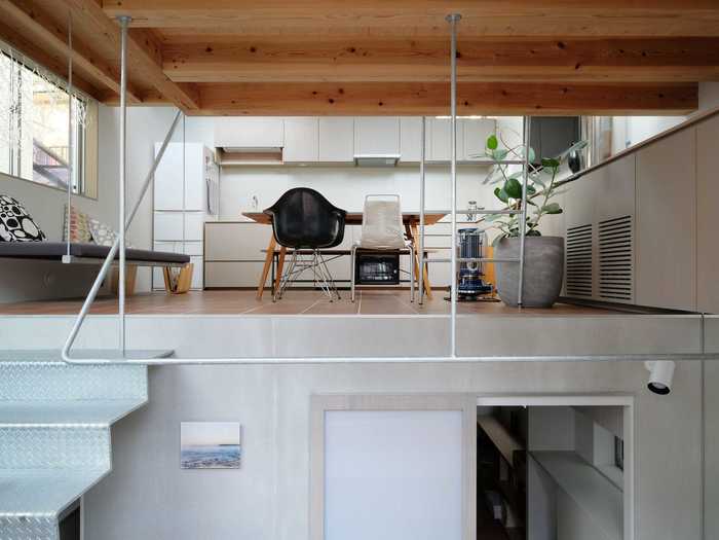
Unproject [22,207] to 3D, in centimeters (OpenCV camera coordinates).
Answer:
(-243, -45, 354)

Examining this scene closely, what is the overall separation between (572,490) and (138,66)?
12.6 ft

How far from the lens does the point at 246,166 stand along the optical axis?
7023mm

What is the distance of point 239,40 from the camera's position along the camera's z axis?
2406mm

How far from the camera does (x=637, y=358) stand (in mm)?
1604

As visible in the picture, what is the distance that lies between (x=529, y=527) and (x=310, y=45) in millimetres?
4536

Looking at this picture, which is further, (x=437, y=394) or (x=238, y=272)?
(x=238, y=272)

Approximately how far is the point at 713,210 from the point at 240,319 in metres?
2.16

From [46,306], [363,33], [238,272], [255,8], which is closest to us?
[255,8]

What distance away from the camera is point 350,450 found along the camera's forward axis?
2439 mm

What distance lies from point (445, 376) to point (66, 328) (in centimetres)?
179

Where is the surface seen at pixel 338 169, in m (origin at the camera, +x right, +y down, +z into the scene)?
(-0.31, -1.47, 7.17)

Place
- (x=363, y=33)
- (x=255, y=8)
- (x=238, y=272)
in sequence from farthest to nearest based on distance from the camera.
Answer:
(x=238, y=272), (x=363, y=33), (x=255, y=8)

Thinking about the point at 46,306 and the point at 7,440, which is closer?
the point at 7,440

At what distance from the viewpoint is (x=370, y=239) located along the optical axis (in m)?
3.78

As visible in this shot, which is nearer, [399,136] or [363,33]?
[363,33]

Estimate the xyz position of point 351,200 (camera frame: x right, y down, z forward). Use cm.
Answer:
(-11, -101, 715)

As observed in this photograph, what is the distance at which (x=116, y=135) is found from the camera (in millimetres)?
5152

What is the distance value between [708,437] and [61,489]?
2.75 meters

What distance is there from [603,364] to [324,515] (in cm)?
152

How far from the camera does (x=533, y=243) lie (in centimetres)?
295

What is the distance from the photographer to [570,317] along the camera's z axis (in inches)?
91.3

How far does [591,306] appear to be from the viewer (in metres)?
3.27
